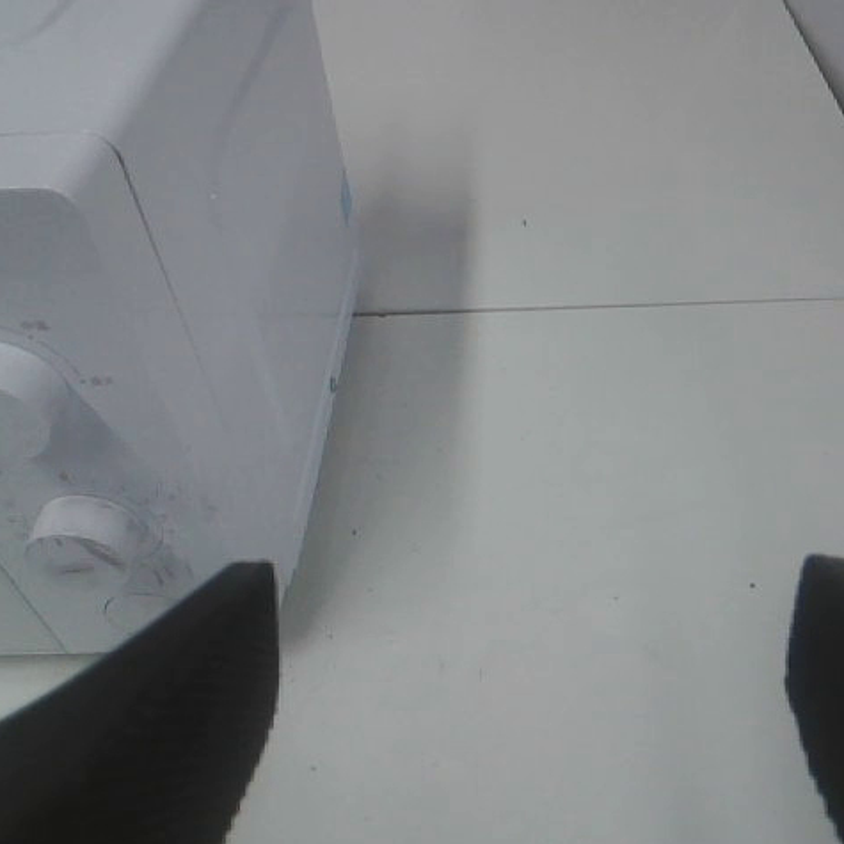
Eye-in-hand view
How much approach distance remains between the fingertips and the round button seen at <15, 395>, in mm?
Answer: 151mm along the approach axis.
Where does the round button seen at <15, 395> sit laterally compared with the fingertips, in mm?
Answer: From here, 152mm left.
